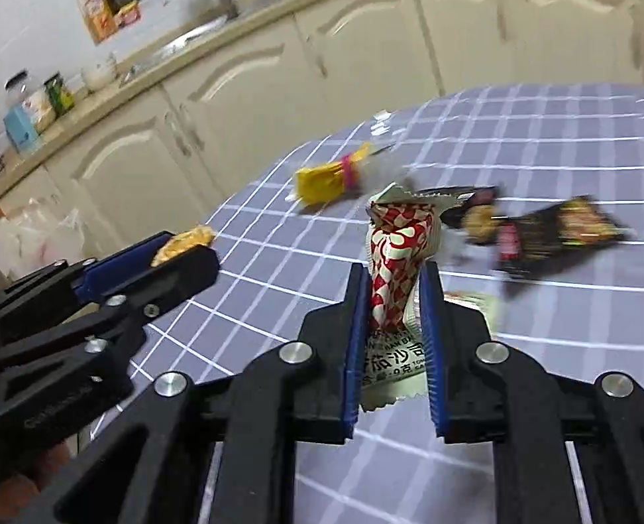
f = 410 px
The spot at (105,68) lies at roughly 123.6 centimeters from the camera.
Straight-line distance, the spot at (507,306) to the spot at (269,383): 18.6 centimeters.
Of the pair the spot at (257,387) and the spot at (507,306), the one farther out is the spot at (507,306).
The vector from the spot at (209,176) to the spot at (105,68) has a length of 63.1 centimeters.
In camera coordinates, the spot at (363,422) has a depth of 21.5 centimeters.
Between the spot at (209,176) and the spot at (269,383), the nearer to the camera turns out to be the spot at (269,383).
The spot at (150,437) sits 6.6 centimeters from the camera.
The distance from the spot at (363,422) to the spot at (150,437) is 16.7 centimeters.
